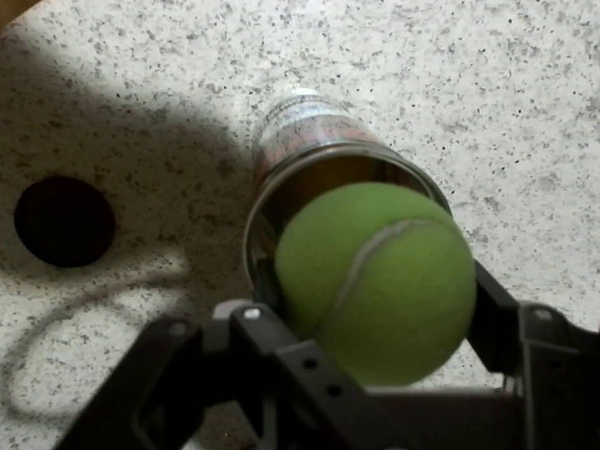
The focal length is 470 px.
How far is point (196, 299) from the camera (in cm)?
42.3
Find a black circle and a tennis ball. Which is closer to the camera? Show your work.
Black circle: pixel (62, 216), depth: about 38.0 cm
Tennis ball: pixel (375, 261), depth: about 13.6 cm
Compare the depths: 13.6 < 38.0
Closer: tennis ball
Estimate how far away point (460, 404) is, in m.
0.093
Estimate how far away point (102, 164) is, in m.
0.375
